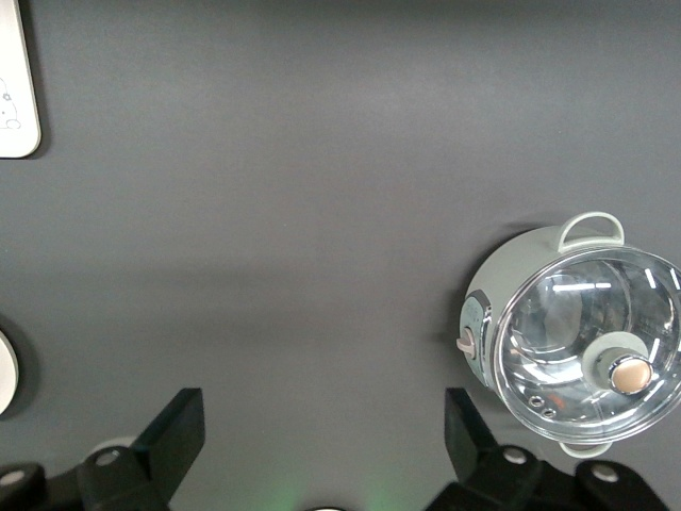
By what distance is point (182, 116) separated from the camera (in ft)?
1.731

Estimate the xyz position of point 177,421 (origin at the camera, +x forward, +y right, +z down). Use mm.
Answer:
(129, -53, 52)

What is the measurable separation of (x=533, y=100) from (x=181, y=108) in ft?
1.478

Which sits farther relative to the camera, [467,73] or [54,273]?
[54,273]

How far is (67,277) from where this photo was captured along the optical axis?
0.580 m

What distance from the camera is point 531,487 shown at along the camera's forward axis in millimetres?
95

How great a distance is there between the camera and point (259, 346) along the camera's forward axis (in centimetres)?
60.4

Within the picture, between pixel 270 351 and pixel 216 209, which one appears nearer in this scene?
pixel 216 209

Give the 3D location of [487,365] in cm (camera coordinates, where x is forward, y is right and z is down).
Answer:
(47.9, 16.9, 12.7)

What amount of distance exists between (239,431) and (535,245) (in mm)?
507

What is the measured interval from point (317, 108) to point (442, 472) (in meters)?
0.583

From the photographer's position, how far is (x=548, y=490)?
0.098 meters

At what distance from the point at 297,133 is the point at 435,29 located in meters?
0.213

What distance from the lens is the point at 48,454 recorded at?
64.9 cm

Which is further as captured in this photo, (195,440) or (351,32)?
(351,32)

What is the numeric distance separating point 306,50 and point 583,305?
1.586 feet

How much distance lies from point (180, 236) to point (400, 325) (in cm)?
33.3

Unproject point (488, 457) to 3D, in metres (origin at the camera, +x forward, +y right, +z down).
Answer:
(0.110, 0.039, 0.054)

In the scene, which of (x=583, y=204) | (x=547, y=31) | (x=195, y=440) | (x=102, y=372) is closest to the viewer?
(x=195, y=440)

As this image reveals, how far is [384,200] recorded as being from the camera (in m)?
0.553

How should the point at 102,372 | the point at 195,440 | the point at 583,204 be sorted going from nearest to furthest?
1. the point at 195,440
2. the point at 583,204
3. the point at 102,372

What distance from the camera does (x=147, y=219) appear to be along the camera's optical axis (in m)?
0.560

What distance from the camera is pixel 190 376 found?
61.6cm
